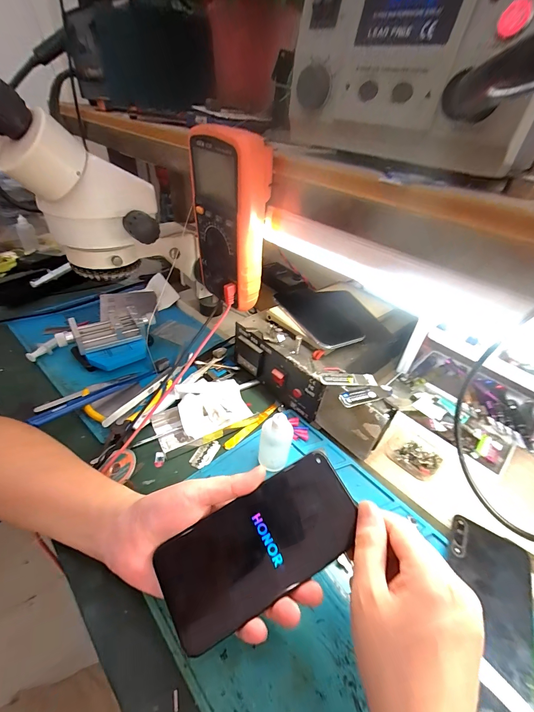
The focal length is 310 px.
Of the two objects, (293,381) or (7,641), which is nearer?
(293,381)

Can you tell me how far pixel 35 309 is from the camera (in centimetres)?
56.8

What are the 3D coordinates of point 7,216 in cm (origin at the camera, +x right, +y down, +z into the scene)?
(-69.5, -37.4, 82.5)

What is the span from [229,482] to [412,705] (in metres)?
0.16

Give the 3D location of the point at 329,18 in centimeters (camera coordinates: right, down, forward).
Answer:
(4.7, -25.6, 23.3)

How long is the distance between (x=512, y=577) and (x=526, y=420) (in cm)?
26.3

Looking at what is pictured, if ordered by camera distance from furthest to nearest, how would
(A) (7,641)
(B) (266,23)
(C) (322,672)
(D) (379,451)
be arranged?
(A) (7,641)
(B) (266,23)
(D) (379,451)
(C) (322,672)

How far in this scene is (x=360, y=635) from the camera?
7.19 inches

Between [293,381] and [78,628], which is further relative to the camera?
[78,628]

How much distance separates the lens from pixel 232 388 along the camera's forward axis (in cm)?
45.0

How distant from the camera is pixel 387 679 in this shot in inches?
6.46

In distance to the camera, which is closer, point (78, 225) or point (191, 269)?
point (78, 225)

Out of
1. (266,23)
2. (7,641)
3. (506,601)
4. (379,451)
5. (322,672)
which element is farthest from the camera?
(7,641)

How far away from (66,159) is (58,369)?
0.29 m

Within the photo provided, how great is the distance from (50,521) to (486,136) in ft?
1.44

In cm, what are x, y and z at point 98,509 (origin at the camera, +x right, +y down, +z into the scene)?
(-14.1, 12.9, 25.7)

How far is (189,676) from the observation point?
8.94 inches

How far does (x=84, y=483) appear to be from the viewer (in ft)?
0.90

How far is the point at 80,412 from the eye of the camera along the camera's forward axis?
1.302 feet

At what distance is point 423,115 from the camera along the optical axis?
21.3 cm

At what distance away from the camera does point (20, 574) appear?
2.888ft

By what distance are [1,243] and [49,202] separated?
22.50 inches

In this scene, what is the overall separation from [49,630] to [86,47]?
141.3cm
